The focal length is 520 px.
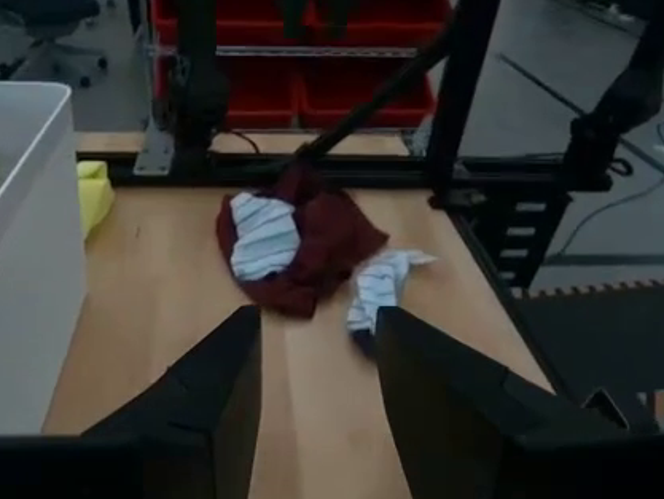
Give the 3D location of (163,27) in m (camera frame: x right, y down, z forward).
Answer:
(-0.630, -0.825, 1.842)

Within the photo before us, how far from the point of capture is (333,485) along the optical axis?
399 mm

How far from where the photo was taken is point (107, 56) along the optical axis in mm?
3287

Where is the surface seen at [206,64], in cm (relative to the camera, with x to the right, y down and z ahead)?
(-16.1, -23.5, 63.8)

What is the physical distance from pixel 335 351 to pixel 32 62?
3401 millimetres

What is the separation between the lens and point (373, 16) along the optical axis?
2020mm

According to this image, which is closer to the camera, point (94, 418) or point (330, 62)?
point (94, 418)

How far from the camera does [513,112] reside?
3309 millimetres

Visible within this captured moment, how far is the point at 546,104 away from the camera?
3.461 meters

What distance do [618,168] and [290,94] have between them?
1.464 metres

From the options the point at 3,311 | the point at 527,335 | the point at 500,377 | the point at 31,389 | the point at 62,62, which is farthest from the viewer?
the point at 62,62

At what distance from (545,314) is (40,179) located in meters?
1.697

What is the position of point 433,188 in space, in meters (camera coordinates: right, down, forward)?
(0.150, -0.091, 0.794)

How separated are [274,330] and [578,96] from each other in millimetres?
3713

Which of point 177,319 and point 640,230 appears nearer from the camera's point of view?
point 177,319

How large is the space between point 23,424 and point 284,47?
183.1 centimetres

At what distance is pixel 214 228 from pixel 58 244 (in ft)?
0.842

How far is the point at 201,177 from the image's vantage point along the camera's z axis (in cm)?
72.4

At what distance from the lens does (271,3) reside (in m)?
1.943

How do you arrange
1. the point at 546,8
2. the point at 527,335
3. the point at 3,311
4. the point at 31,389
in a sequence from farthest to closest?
the point at 546,8
the point at 527,335
the point at 31,389
the point at 3,311

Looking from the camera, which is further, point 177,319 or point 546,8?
point 546,8

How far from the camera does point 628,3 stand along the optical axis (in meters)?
5.282

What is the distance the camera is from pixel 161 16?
72.16 inches
